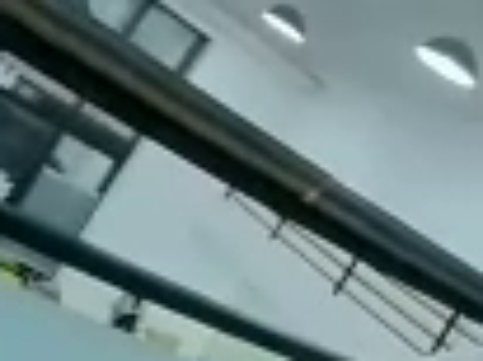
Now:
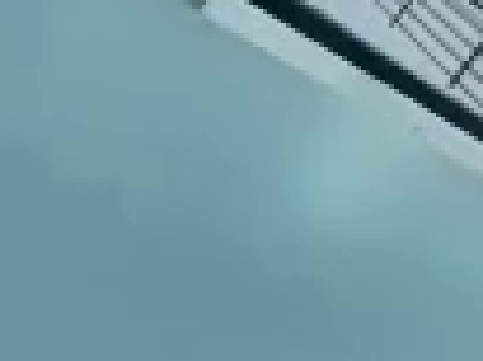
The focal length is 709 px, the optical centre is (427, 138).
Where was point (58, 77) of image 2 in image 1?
out of view
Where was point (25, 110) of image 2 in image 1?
out of view
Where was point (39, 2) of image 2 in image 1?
out of view
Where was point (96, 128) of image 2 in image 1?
out of view
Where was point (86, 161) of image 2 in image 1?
out of view
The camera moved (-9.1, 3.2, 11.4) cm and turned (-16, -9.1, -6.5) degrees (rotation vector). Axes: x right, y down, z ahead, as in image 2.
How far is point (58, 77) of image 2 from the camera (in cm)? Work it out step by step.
Match in image 1: out of view, so can't triangulate
Estimated depth ~ 32.5 cm
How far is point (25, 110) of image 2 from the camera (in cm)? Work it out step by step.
Match in image 1: out of view, so can't triangulate
Estimated depth ~ 28.2 cm
